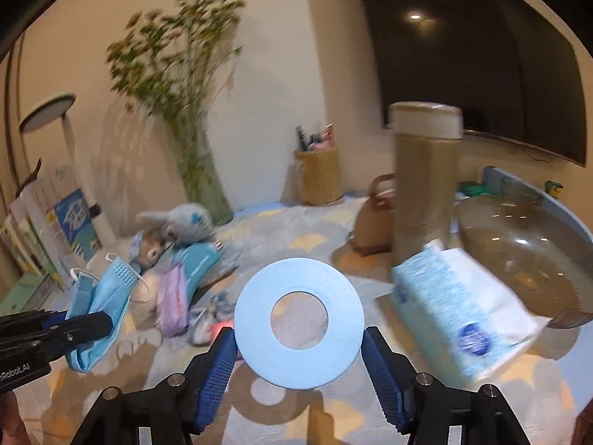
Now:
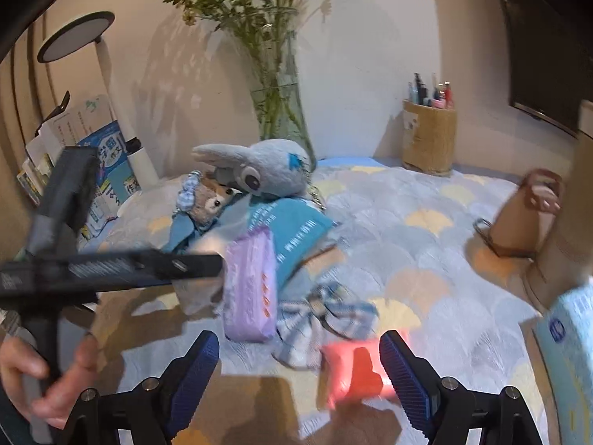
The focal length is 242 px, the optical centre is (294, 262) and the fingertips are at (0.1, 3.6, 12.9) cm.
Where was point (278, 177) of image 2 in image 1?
[186, 231]
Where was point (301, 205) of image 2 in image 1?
[202, 247]
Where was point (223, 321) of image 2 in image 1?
[156, 323]
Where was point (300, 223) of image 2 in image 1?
[201, 258]
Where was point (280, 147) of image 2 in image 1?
[186, 209]
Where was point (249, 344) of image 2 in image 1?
[174, 337]
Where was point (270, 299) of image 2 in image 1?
[182, 306]
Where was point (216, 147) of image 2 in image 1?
[149, 214]
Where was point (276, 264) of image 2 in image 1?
[186, 284]
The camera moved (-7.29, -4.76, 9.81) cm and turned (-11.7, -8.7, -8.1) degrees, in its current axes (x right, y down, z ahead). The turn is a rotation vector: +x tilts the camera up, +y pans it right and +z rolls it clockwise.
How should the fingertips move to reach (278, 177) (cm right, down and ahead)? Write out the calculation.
Same point in image 1: (186, 231)
Lens distortion: too large to triangulate
Depth ≈ 19.8 cm
Right of the camera ≈ -1.4 cm
Down from the camera ≈ -7.3 cm
Offset = (right, down, depth) - fingertips = (-1.4, -7.3, 19.8) - (0.1, 3.6, 12.9) = (-1.5, -10.9, 6.9) cm
Would the fingertips close on that exact spot? no
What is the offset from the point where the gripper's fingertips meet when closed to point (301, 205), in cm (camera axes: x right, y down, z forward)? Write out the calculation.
Same point in image 1: (202, 247)
Lens distortion: too large to triangulate
Depth ≈ 20.5 cm
Right of the camera ≈ 0.5 cm
Down from the camera ≈ -5.0 cm
Offset = (right, down, depth) - fingertips = (0.5, -5.0, 20.5) - (0.1, 3.6, 12.9) = (0.4, -8.6, 7.6) cm
Would the fingertips close on that exact spot? no
